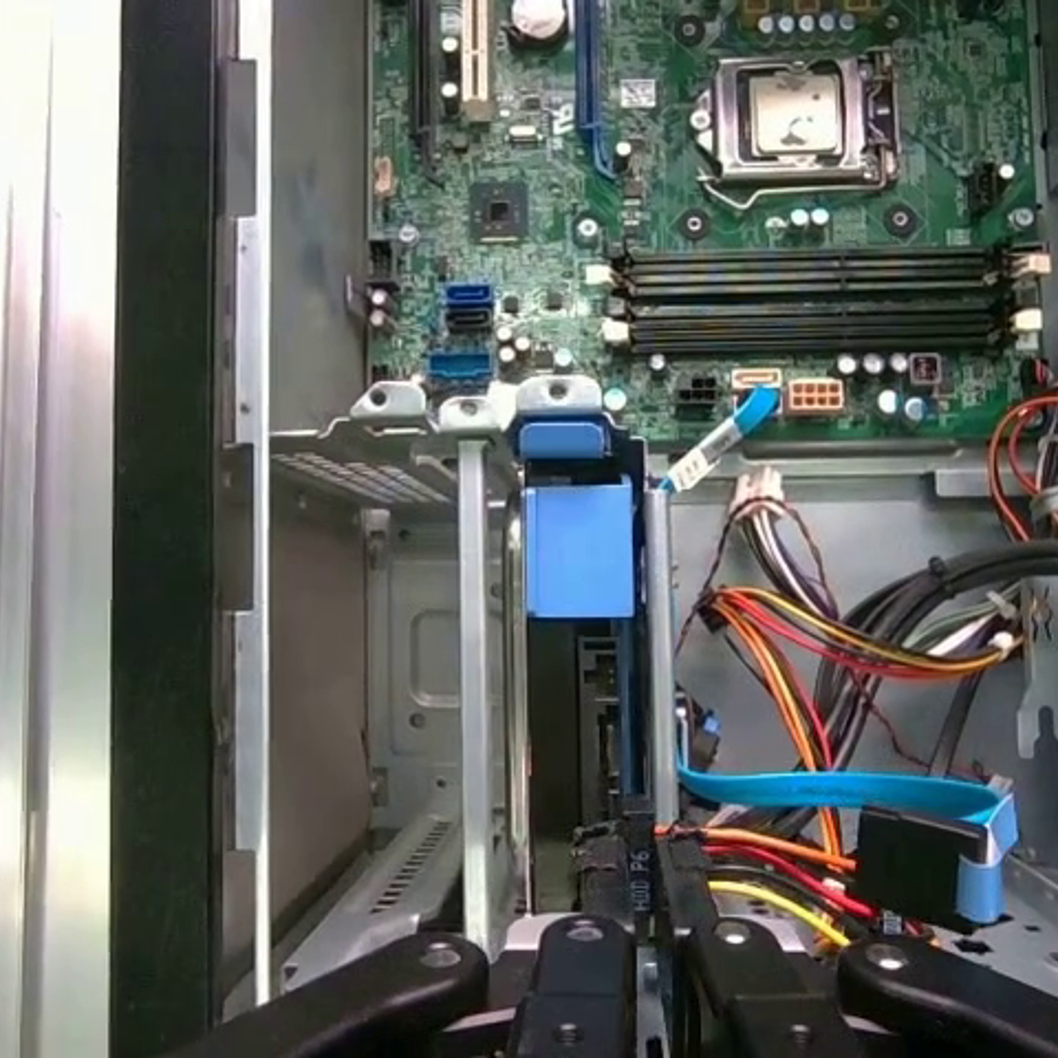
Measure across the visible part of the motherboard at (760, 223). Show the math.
Physical span ≈ 24.7 cm
Edge pixels: (373, 223), (1037, 223)
Span in the image = 1037 - 373 = 664 px
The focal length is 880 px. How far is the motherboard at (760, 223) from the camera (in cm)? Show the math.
Distance from the camera = focal length * physical span / span in the image = 880 * 24.7 / 664 = 32.7 cm
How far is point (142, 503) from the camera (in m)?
0.16
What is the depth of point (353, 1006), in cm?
9.5
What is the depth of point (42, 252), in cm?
34.7
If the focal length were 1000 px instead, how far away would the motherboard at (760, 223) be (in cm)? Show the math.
Distance from the camera = focal length * physical span / span in the image = 1000 * 24.7 / 664 = 37.2 cm
